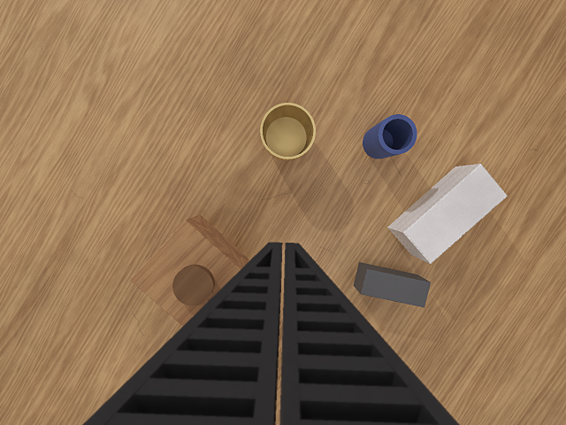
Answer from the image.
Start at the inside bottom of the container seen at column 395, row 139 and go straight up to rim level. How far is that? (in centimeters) ~4.0 centimeters
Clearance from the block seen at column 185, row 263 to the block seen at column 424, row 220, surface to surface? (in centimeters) ~13.2 centimeters
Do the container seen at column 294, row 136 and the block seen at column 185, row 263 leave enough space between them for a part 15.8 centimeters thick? nope
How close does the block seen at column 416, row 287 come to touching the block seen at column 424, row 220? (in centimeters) ~1.7 centimeters
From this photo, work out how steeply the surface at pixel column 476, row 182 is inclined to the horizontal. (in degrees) ~0 degrees
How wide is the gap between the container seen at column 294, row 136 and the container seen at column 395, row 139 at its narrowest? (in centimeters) ~4.8 centimeters
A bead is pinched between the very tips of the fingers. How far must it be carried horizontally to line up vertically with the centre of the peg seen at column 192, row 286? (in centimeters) ~7.9 centimeters
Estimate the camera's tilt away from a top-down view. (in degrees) ~5 degrees
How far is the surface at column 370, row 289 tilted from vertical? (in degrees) ~90 degrees
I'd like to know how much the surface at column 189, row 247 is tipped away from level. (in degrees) ~0 degrees
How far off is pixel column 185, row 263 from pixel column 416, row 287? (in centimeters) ~19.5 centimeters
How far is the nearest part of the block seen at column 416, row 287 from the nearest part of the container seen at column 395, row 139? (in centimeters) ~9.6 centimeters
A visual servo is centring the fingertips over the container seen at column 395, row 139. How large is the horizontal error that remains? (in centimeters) ~11.5 centimeters
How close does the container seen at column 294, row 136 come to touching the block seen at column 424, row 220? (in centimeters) ~10.2 centimeters
